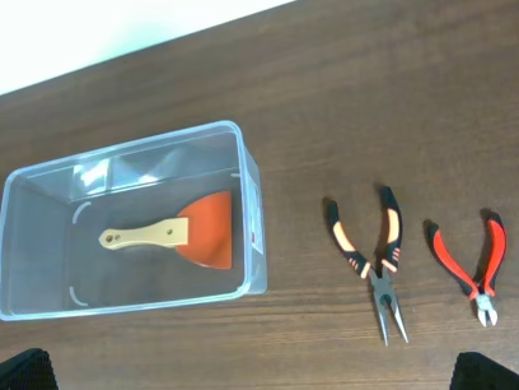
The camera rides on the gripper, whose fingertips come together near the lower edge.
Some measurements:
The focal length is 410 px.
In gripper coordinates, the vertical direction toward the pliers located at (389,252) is down.
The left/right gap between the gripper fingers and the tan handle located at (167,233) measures 10.9 centimeters to the left.
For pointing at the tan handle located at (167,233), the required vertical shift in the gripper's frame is down.
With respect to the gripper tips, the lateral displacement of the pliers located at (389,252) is 14.2 centimeters to the right.
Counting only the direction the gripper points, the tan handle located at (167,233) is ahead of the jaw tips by 39.0 centimeters.
